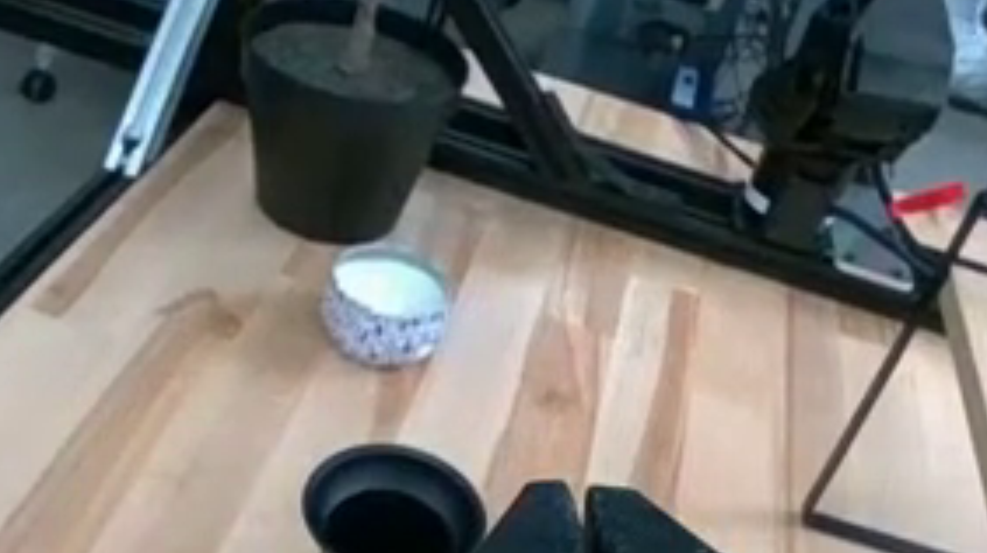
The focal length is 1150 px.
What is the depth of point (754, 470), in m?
0.56
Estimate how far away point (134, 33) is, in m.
0.71
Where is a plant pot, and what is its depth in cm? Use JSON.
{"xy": [341, 127], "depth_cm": 56.5}
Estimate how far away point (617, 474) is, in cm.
53.4
